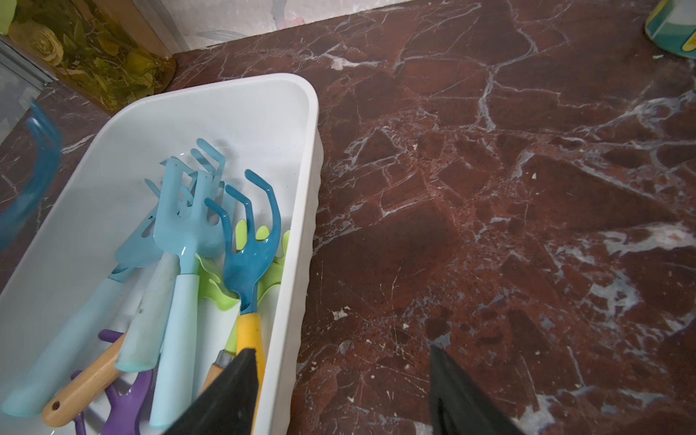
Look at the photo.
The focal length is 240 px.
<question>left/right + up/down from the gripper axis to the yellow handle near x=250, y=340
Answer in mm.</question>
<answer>Left by 67 millimetres and down by 66 millimetres</answer>
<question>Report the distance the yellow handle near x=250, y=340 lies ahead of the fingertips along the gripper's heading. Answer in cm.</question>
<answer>6.0 centimetres</answer>
